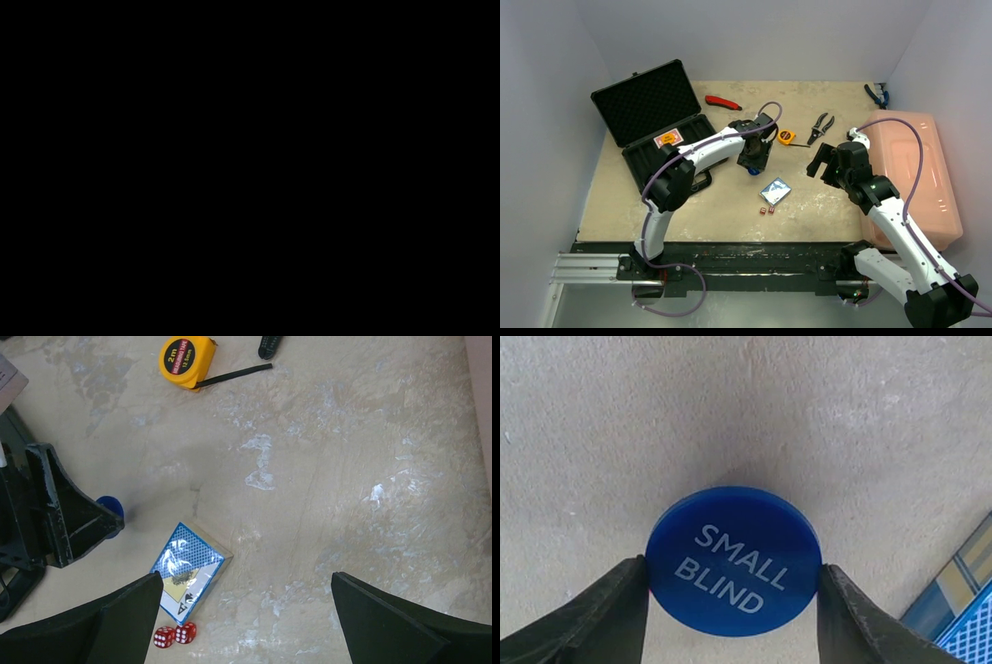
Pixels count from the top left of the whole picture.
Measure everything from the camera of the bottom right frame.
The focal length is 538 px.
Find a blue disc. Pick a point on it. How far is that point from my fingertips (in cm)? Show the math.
Where the fingertips would meet: pixel (733, 571), depth ≈ 14.8 cm
Blue disc: pixel (732, 561), depth ≈ 14.4 cm
Ahead = object depth − fingertip depth = 14.4 − 14.8 = -0.4 cm
Right of the fingertips ≈ 0.0 cm
Down from the fingertips ≈ -0.3 cm
Total distance = √(ahead² + right² + down²) = √((-0.4)² + 0.0² + (-0.3)²) = 0.5 cm
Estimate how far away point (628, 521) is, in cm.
16.5
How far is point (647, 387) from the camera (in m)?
0.14
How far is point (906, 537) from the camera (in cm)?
17.5
